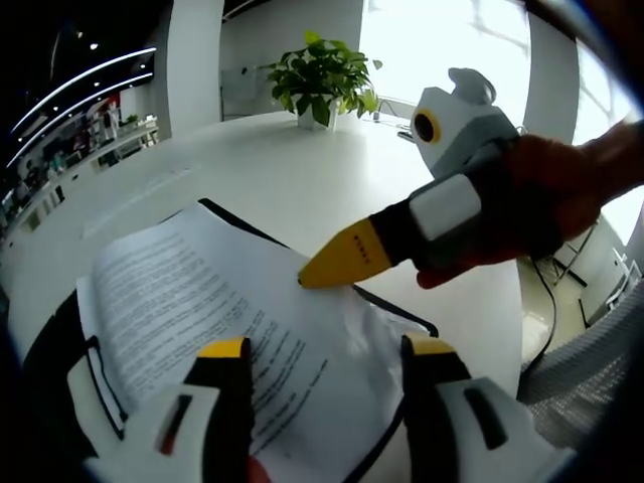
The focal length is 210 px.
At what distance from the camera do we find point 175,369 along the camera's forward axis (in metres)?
0.090

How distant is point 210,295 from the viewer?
0.461 feet

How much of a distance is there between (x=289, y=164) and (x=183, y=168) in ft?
0.789

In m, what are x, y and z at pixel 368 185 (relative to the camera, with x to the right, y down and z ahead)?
(0.067, -0.086, 0.316)

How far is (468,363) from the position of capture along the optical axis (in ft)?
0.373

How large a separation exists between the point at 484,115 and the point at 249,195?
0.276 m

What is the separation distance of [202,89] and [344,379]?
117.92 inches

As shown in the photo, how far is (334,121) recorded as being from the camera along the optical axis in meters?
0.647

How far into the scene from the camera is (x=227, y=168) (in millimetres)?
350

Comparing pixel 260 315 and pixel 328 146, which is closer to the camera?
pixel 260 315

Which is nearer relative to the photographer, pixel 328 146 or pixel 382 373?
pixel 382 373

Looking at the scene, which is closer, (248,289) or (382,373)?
(382,373)

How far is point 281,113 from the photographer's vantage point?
102.7 cm

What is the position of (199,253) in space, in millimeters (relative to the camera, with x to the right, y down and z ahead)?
(-118, 11, 175)

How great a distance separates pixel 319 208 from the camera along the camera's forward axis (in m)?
0.256

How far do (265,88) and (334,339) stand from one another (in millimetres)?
3114

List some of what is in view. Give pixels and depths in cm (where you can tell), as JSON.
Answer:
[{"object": "paper", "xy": [200, 292], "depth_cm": 14.1}, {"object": "potted plant", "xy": [322, 75]}]

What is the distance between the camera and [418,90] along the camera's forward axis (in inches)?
62.05
